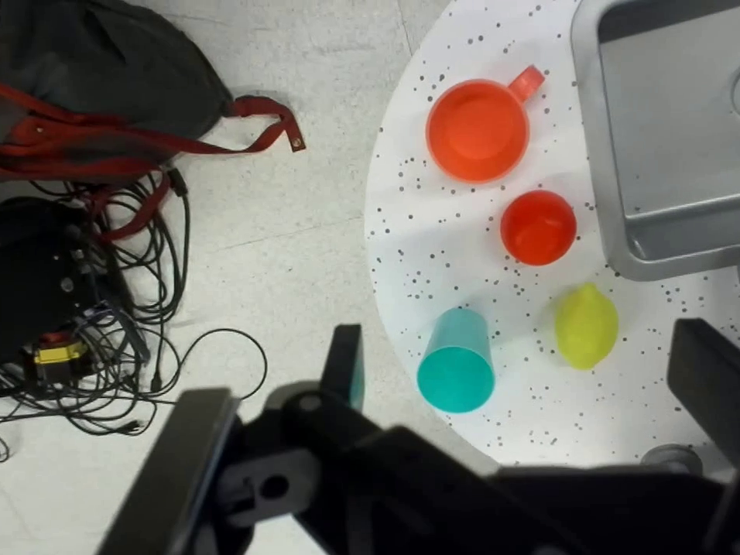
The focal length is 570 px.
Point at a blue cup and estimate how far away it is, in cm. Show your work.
Location: (455, 376)
Endpoints: (422, 360), (491, 360)
Span in pixels = 491 - 422 = 69 px
Actual span ~ 4.1 cm
Depth = focal length * actual span / span in pixels = 570 * 4.1 / 69 = 33.9 cm
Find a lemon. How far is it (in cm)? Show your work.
Location: (586, 326)
Endpoints: (560, 352), (611, 301)
Span in pixels = sqrt((611 - 560)**2 + (352 - 301)**2) = 72 px
Actual span ~ 4.6 cm
Depth = focal length * actual span / span in pixels = 570 * 4.6 / 72 = 36.4 cm
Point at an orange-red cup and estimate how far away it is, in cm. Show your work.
Location: (479, 121)
Endpoints: (427, 143), (528, 119)
Span in pixels = sqrt((528 - 427)**2 + (143 - 119)**2) = 104 px
Actual span ~ 5.9 cm
Depth = focal length * actual span / span in pixels = 570 * 5.9 / 104 = 32.3 cm
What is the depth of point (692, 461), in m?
0.40
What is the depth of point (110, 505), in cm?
130.8
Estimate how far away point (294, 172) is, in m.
0.95
